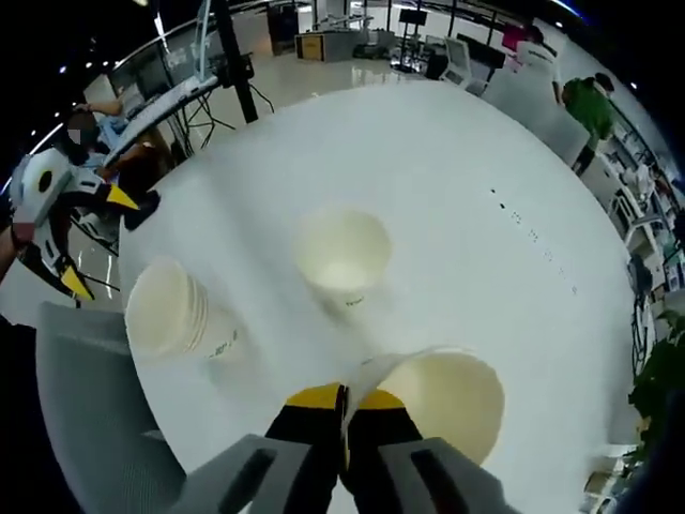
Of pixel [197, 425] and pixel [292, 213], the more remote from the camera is pixel [292, 213].
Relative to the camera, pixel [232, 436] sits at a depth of 16 centimetres.
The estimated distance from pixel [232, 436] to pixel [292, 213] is 27 centimetres.
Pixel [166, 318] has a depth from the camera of 11 centimetres.
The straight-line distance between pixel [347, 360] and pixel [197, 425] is 19 centimetres.
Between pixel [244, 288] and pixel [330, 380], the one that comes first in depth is pixel [330, 380].
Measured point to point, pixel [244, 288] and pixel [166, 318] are 12 centimetres apart.
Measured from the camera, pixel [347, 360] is 20 centimetres away.
